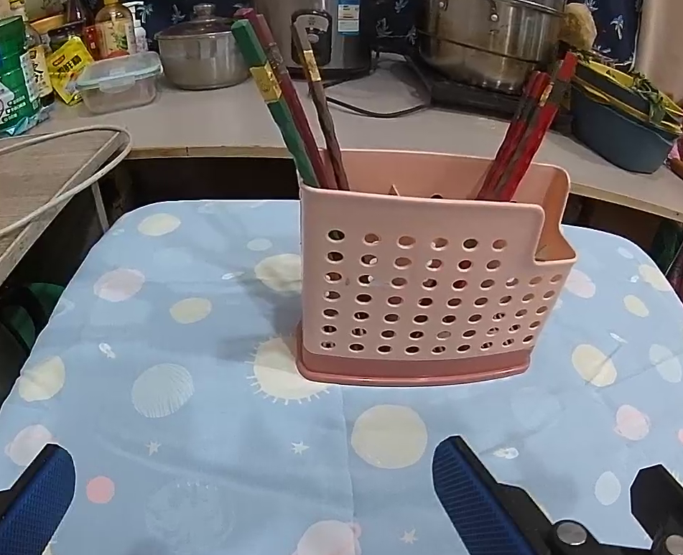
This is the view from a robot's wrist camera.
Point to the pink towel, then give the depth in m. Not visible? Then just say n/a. n/a
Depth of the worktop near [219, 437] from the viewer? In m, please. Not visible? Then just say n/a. 0.262
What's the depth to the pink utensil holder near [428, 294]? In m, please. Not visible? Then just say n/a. 0.262
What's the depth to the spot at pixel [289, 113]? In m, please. 0.189
